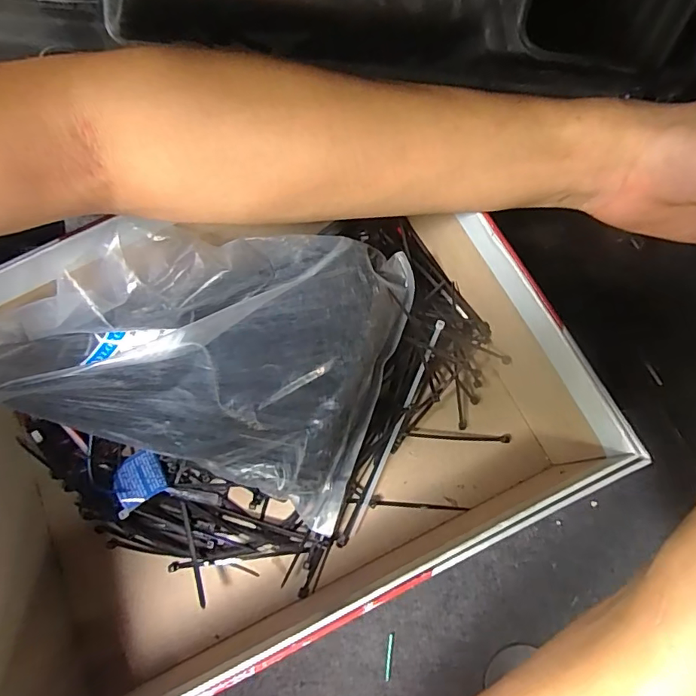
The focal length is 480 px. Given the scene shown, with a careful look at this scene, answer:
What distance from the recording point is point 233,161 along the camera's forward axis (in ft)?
0.691

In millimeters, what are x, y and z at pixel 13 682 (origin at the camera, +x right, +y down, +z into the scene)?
(-162, 162, 234)

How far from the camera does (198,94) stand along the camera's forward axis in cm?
20.0

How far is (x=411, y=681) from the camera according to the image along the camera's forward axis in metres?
0.284

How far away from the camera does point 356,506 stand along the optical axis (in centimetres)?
30.4

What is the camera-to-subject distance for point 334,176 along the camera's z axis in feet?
0.710

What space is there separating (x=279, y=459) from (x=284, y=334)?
2.92 inches

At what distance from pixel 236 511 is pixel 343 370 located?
0.115 metres

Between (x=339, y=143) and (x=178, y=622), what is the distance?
0.928 ft

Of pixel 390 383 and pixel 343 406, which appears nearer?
pixel 343 406

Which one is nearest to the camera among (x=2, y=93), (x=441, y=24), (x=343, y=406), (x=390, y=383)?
(x=2, y=93)

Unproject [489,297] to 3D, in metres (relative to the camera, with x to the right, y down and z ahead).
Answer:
(0.093, -0.033, 0.317)

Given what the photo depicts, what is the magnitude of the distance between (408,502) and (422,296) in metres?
0.134

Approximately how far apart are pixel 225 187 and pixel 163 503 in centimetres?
20.5

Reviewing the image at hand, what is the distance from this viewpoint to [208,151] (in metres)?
0.207

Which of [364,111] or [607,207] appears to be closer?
[364,111]

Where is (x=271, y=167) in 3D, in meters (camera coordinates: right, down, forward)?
(-0.034, -0.080, 0.213)

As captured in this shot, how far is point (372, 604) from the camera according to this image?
200 millimetres

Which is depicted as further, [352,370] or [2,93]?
[352,370]

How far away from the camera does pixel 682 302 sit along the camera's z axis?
30.7 cm

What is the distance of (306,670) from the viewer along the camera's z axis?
0.289 m

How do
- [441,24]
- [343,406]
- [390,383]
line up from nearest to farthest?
[441,24], [343,406], [390,383]

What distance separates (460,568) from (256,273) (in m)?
0.222
